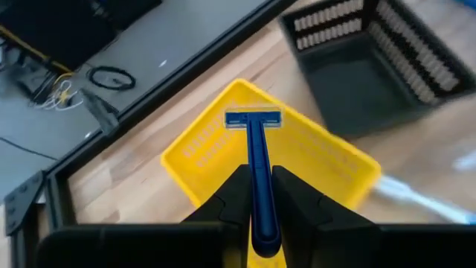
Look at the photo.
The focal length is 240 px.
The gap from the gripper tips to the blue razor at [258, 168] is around 8 mm.
